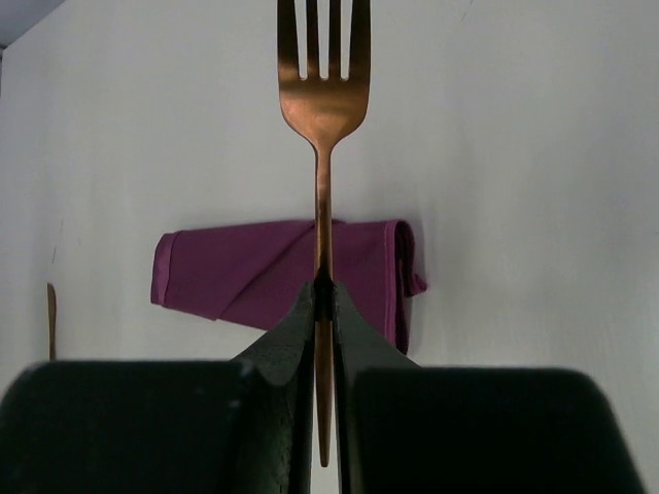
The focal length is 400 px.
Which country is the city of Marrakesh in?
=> Morocco
What distance is the fork seen at [324, 103] from the camera at in cm? No need to be exact.
=> Its depth is about 12 centimeters.
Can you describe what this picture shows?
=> A dark gripper holds a copper-colored fork over a pale surface. A folded purple cloth lies on the surface beneath it, and a thin brownish object is partly visible at the left.
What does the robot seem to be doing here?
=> It seems to be picking up or moving a piece of cutlery, perhaps to set it on or near a folded cloth.
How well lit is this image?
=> The image is rather dim, with the gripper looking almost black against a greyish surface.
How much is the distance from the fork seen at [324, 103] to the spot at pixel [424, 276] in cm? No need to be exact.
=> 18 centimeters
